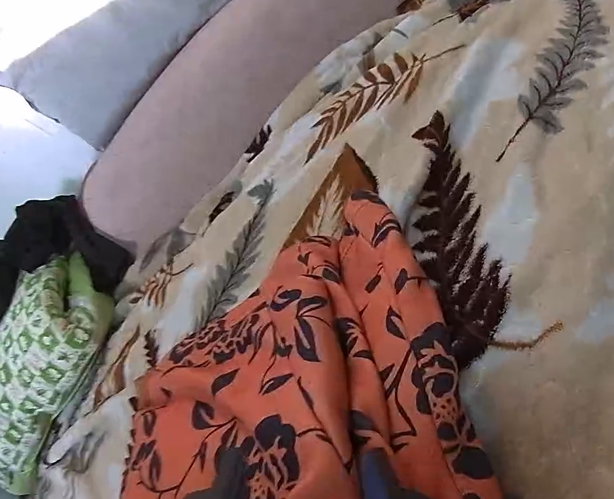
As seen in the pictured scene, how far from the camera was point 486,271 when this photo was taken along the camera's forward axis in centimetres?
20.0

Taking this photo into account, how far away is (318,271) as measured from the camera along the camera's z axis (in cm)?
21.8

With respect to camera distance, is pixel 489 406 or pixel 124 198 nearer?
pixel 489 406

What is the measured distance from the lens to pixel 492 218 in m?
0.22

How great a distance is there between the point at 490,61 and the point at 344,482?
33.6cm

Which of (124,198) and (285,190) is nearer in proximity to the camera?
(285,190)

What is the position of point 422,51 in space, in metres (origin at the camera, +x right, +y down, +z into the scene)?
(0.122, -0.224, 0.392)

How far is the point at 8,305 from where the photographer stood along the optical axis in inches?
24.43

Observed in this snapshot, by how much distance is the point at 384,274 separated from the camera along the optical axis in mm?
201

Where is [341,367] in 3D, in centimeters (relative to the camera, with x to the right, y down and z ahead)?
(1.4, 4.7, 15.6)

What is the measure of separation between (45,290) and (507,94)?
2.288ft

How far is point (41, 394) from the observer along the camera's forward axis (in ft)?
1.80

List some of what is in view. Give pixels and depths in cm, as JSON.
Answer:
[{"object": "black cloth", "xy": [46, 244], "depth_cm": 64.6}, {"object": "grey pillow", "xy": [137, 28], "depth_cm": 56.7}, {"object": "green-and-white patterned pillow", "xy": [39, 375], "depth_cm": 54.1}, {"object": "garment", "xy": [294, 401], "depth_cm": 14.4}]

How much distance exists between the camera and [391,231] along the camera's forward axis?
223 millimetres

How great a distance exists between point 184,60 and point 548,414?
63.4 centimetres

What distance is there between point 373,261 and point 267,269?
177mm

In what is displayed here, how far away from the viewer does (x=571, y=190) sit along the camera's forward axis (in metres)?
0.18

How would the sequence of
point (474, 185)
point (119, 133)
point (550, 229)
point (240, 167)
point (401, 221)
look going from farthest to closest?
point (119, 133), point (240, 167), point (401, 221), point (474, 185), point (550, 229)
